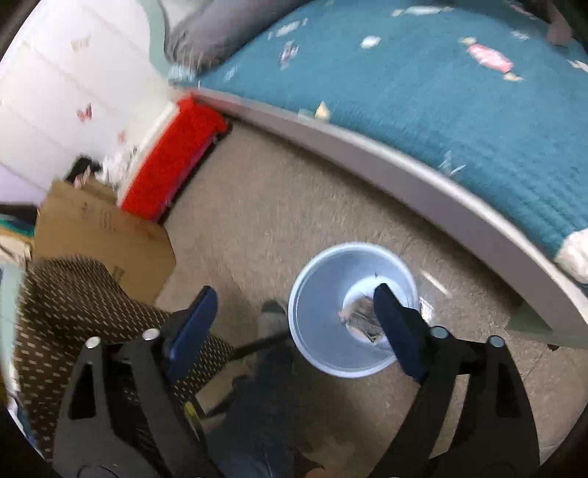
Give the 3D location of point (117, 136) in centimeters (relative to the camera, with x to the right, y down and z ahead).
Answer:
(-119.0, -60.4, 108.2)

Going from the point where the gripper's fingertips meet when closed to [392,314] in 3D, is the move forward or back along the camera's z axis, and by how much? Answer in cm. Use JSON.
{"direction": "back", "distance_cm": 4.2}

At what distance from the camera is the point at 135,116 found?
1.096 m

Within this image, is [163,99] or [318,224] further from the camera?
[163,99]

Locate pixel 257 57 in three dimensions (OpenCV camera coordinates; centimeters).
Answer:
(-12.6, -56.8, 59.7)

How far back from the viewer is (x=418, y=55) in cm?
27.3

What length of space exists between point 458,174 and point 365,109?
165mm

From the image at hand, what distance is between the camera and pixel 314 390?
581 mm

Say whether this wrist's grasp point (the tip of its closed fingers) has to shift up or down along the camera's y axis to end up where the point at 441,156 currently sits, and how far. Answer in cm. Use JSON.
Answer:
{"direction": "up", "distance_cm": 12.0}

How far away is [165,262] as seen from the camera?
1.078 metres

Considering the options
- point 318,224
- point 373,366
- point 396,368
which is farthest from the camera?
point 318,224

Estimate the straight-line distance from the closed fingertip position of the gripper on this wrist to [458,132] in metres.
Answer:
0.259

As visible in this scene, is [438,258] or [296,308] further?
[438,258]

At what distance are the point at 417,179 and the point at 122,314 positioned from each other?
42.8cm

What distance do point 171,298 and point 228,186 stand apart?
678 mm

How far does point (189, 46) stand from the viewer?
65.2cm

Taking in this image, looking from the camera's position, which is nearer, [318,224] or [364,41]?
[364,41]

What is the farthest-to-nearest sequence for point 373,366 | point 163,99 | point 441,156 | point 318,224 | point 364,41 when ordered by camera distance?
point 163,99, point 318,224, point 364,41, point 373,366, point 441,156

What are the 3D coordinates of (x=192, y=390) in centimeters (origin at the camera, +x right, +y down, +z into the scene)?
(-15.6, 24.9, 25.0)

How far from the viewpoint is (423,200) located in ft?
0.991

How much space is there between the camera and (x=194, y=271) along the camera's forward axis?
1.017 meters

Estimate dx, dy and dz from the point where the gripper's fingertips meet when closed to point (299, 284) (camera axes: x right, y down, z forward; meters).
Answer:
(0.008, 0.077, 0.311)

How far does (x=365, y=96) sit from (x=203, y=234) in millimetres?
991

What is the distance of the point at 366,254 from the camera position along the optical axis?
0.425m

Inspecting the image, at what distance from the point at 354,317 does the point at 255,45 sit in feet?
3.298

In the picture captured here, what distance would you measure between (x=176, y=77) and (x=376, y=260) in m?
1.439

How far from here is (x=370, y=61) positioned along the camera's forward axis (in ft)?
1.065
